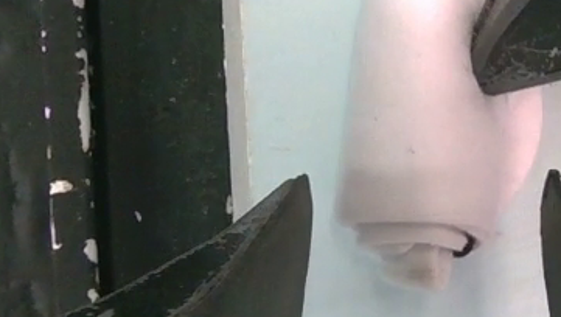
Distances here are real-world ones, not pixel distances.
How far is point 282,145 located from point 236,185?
0.056 feet

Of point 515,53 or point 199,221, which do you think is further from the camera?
point 199,221

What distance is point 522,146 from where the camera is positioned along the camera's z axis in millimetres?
203

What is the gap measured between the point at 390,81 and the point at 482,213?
45mm

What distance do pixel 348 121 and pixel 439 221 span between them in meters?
0.041

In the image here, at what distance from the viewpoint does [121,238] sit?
18.9 cm

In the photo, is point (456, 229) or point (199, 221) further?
point (199, 221)

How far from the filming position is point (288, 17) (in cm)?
20.0

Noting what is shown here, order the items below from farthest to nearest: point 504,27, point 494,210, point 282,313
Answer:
point 494,210 > point 504,27 > point 282,313

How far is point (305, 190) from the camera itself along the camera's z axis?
0.461 feet

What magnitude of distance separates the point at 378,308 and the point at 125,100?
98 mm

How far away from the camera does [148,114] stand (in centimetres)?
19.0

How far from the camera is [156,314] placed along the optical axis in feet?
0.270

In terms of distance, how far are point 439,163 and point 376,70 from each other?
0.108 feet

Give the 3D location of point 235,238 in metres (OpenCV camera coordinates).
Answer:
(-0.007, 0.013, 0.112)

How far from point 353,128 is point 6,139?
3.32 inches

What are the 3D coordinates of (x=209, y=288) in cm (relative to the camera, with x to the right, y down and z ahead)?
(-0.9, 1.7, 9.2)

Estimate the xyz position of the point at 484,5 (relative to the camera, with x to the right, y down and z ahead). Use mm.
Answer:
(56, -43, 179)

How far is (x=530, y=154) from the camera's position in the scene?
0.680ft

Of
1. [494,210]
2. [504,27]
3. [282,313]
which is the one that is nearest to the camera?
[282,313]

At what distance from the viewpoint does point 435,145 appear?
17.8 centimetres

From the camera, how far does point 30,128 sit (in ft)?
0.576

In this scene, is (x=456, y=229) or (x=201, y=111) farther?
(x=201, y=111)
